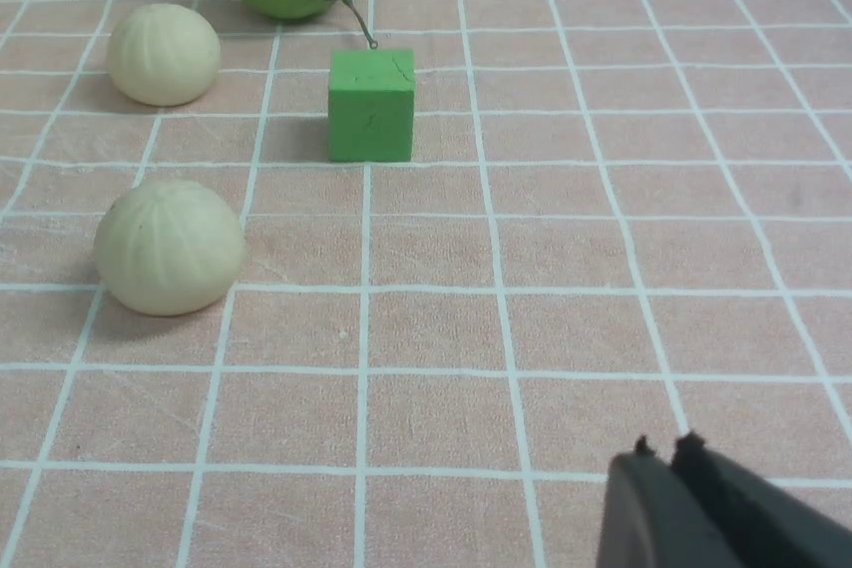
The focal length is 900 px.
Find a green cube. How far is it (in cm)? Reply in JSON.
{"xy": [373, 73], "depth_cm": 38.6}
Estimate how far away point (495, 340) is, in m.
0.315
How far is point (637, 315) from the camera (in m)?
0.320
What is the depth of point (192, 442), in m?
0.288
